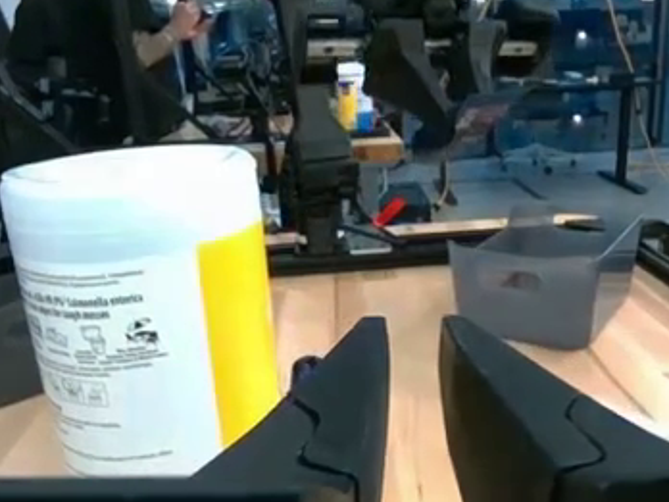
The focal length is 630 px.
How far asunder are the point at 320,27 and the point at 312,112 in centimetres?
30.5

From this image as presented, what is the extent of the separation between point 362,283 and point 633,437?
2.151 ft

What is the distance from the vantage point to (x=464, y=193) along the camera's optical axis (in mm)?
4804

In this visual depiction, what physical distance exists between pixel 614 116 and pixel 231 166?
5569 mm

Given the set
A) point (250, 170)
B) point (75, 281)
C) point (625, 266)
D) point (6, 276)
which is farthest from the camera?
point (6, 276)

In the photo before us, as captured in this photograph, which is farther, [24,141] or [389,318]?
[24,141]

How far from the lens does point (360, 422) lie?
6.9 cm

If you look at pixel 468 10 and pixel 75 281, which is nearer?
pixel 75 281

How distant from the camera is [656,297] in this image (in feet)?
2.032

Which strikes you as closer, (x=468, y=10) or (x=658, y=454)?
(x=658, y=454)

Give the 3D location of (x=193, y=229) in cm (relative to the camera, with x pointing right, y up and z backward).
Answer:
(-5.4, 0.8, -24.4)

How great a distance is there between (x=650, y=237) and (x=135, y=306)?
0.666 metres

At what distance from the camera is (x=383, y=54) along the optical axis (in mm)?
399

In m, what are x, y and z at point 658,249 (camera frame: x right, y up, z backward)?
(0.386, 0.002, -0.725)

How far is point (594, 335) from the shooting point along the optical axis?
21.14 inches

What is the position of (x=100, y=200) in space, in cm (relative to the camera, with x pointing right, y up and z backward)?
(-8.4, 1.8, -23.1)

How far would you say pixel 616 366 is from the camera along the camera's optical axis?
1.624 feet

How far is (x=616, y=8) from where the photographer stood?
4.732 metres

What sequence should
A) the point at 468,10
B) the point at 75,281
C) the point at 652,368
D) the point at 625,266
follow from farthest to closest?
the point at 625,266
the point at 652,368
the point at 468,10
the point at 75,281

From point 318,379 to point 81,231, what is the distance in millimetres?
178

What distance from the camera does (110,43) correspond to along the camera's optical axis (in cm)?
187.8

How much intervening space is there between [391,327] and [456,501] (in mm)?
245

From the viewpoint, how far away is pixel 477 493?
0.085 m
